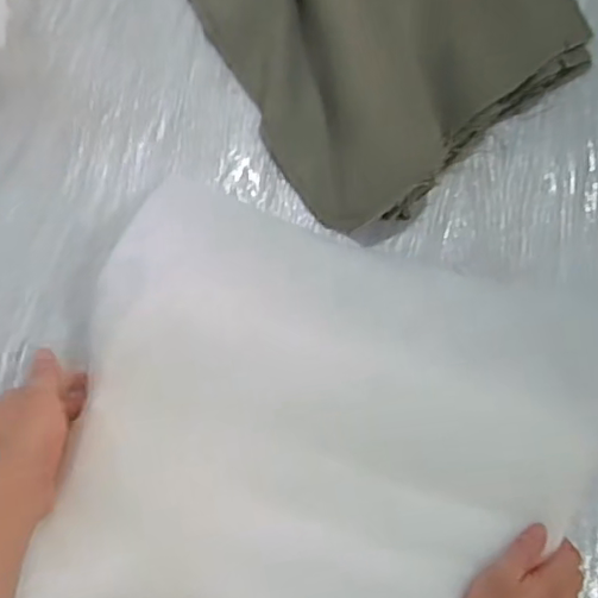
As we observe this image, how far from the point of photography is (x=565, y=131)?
75.1 centimetres

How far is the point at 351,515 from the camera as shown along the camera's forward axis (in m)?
0.571

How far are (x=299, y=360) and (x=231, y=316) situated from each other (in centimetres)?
6.9

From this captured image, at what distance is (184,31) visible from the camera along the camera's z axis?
2.365 ft

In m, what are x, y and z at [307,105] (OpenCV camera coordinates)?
(0.009, -0.190, 0.698)

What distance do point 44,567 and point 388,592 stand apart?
0.956 ft

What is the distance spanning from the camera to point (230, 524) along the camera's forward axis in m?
0.559

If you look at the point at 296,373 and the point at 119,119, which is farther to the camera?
the point at 119,119

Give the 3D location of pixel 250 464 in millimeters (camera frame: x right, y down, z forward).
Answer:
(-41, 142, 564)

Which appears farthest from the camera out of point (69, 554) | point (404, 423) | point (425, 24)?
point (425, 24)

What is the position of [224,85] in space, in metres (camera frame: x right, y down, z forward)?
(-0.075, -0.213, 0.714)

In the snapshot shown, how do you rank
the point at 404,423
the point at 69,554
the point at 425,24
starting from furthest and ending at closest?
1. the point at 425,24
2. the point at 404,423
3. the point at 69,554

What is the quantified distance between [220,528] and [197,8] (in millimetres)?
512

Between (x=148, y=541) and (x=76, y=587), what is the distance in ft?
0.217

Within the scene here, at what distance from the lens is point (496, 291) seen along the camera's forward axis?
69.4 centimetres

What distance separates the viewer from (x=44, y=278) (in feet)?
2.125

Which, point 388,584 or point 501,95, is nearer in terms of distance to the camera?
point 388,584

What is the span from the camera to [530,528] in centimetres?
60.7

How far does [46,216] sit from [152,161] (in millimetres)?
115

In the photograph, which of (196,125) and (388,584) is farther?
(196,125)

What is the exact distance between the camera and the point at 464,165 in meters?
0.737

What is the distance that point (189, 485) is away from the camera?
0.561 meters

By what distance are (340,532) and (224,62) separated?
0.477 m
